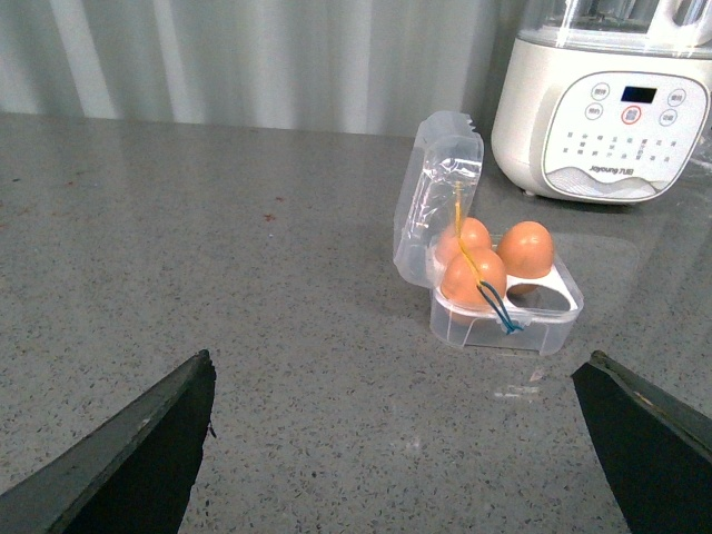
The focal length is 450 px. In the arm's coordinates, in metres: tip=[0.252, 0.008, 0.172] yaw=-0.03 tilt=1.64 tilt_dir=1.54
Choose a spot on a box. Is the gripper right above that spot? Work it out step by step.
Box: at (511, 323)
Going straight down, the gripper lands: below the image
Offset right in the image ≈ 0.090 m
Offset up in the image ≈ 0.150 m
Image right, in the arm's axes = (cos(yaw), sin(yaw)) = (cos(-0.03), sin(-0.03)) = (1.000, -0.030)
Image up, in the arm's axes = (-sin(yaw), cos(yaw)) = (0.030, 1.000)
Move = offset right × image right + offset up × image up = 0.090 × (1.000, -0.030) + 0.150 × (0.030, 1.000) = (0.095, 0.147) m
Target = tip + move = (0.252, 0.008) + (0.095, 0.147) = (0.347, 0.155) m
Distance to move = √(0.095² + 0.147²) = 0.175 m
Lined up (within 0.02 m)? 0.175 ≥ 0.02, so no
